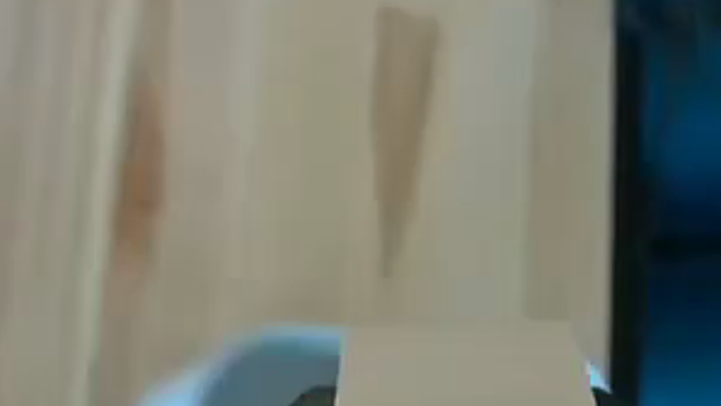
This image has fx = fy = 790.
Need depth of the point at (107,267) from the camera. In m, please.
0.261 m or so.

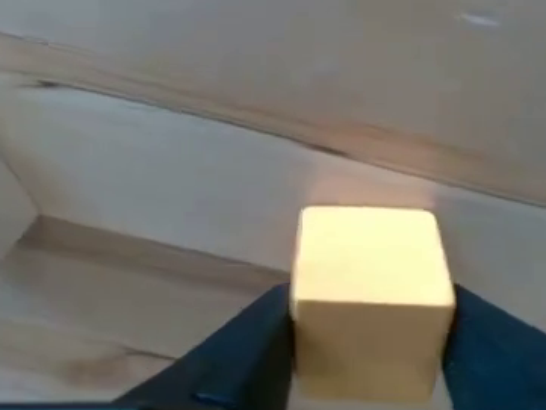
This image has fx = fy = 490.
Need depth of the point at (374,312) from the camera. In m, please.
0.087 m or so.

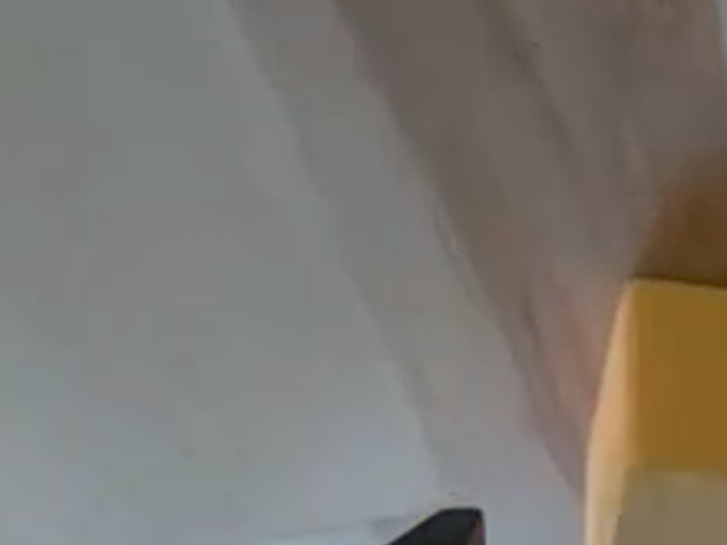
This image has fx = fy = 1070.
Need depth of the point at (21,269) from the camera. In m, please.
0.133 m or so.

